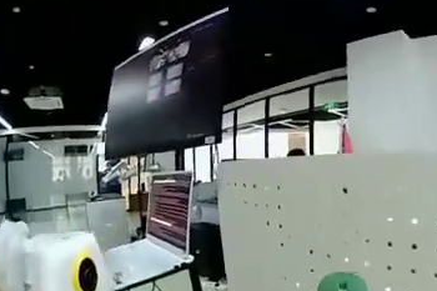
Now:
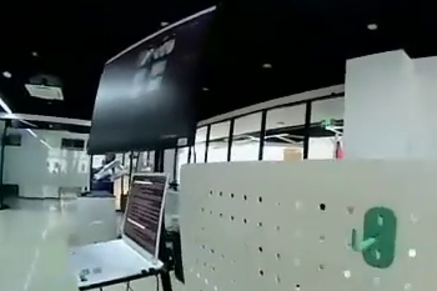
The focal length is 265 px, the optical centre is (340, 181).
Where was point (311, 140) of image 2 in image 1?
[316, 124]
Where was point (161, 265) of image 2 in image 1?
[192, 259]
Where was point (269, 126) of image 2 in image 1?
[272, 113]
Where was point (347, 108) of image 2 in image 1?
[351, 91]
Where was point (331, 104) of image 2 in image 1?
[334, 87]
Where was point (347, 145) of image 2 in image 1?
[352, 130]
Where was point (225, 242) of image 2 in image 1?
[273, 230]
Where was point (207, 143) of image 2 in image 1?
hidden
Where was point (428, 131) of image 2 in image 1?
[432, 110]
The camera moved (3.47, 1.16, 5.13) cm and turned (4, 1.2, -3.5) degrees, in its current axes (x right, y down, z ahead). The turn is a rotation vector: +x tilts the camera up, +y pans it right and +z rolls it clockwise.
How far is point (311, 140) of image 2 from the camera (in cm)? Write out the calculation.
Same point in image 1: (316, 124)
Lens distortion: small
Without the rotation = (316, 124) rotated by (-4, -1.2, 3.5) degrees = (314, 141)
Shift in x = 314 − 311 = 3 px, too small to triangulate
Estimated depth ≈ 400.1 cm
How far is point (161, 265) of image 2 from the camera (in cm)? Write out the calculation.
Same point in image 1: (192, 259)
Lens distortion: too large to triangulate
Estimated depth ≈ 55.7 cm
